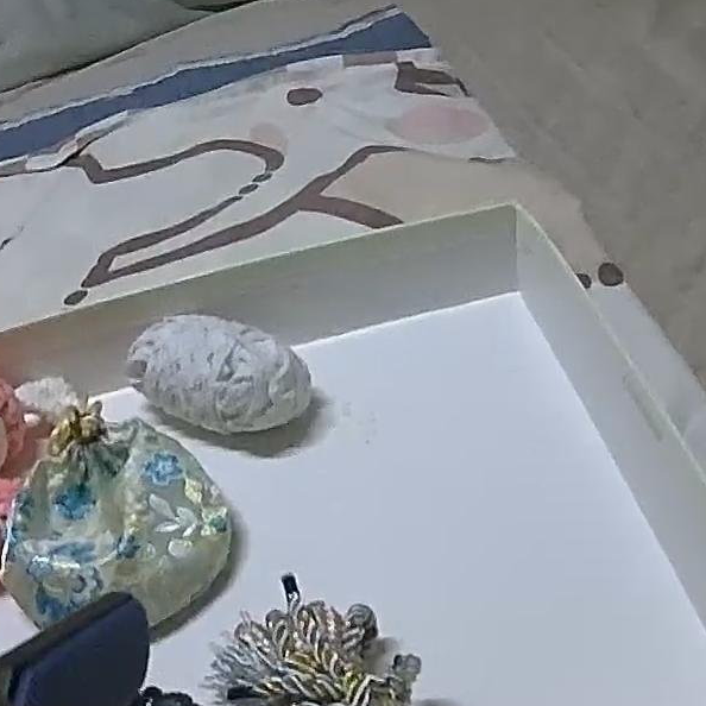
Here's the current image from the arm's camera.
[request] Please report the distance between the lens and the white knitted ball at <214, 373>. Use inches.
[reply] 14 inches
[request] How wide do my fingers need to spread to hold the white knitted ball at <214, 373>? Use inches.
[reply] 2 inches
[request] Calculate the distance from the white knitted ball at <214, 373> to the white tray at <491, 480>. Use inches.
[reply] 5 inches
